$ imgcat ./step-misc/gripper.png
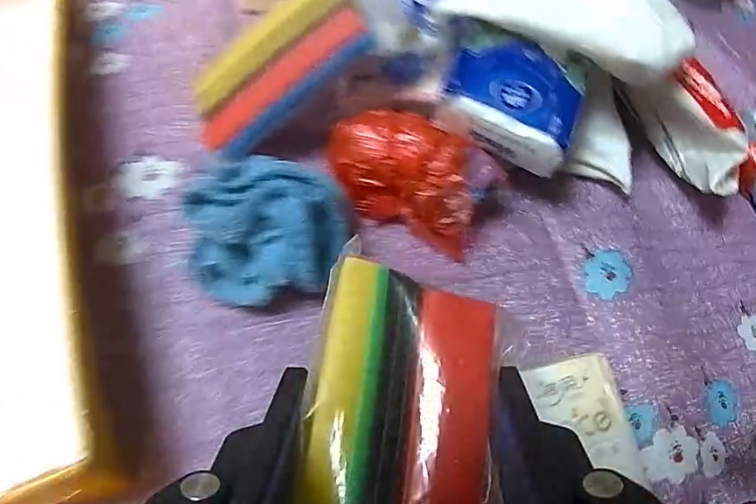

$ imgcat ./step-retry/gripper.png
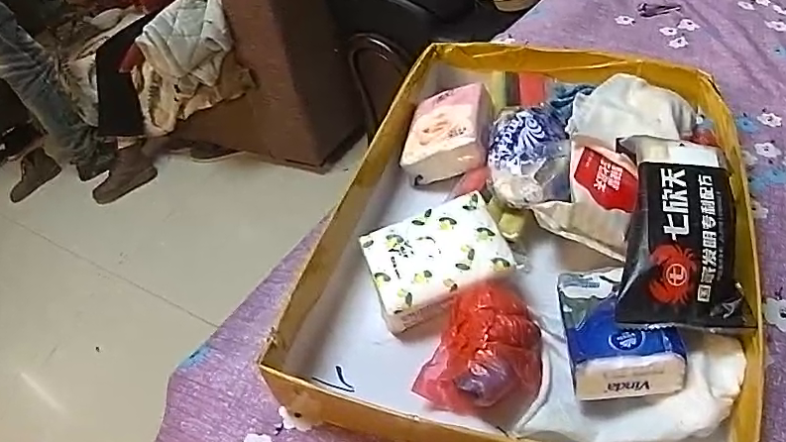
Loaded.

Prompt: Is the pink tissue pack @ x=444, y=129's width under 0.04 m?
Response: No

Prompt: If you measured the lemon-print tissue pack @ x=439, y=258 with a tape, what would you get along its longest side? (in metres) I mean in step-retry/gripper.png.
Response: 0.076

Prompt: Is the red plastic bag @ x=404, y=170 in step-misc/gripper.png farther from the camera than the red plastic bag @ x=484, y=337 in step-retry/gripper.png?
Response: No

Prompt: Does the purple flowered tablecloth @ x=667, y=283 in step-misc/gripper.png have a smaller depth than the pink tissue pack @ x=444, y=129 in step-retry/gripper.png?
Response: Yes

